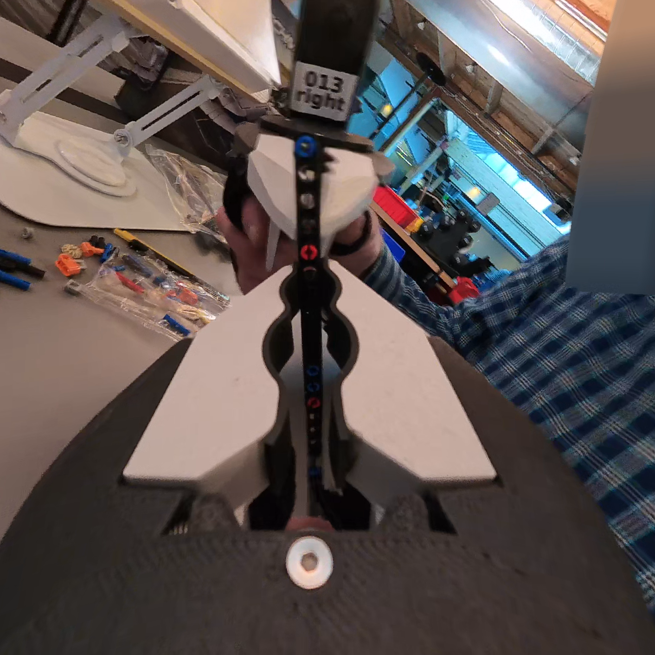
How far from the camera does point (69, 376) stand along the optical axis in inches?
8.05

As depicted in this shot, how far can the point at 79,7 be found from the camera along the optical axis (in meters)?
2.285

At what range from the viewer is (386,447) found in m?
0.070

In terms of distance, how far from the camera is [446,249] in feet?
6.542

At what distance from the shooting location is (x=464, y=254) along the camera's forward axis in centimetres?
202.5

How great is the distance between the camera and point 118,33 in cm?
23.9

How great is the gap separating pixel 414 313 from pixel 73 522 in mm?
354

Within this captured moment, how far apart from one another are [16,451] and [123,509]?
15.1 centimetres

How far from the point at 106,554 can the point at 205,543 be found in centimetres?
1.5

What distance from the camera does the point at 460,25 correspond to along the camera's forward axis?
3851 mm

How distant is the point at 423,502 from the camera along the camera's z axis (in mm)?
64

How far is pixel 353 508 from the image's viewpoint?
0.217 m

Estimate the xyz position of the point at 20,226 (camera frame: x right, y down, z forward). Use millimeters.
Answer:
(-214, -71, 247)

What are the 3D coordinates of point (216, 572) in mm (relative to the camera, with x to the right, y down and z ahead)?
(-14, 31, 50)

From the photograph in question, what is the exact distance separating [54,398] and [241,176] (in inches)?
5.92

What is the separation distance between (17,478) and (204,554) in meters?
0.161

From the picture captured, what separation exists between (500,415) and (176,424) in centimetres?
6.4

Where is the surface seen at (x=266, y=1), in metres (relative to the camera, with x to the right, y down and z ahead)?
(-0.067, -0.362, 0.387)
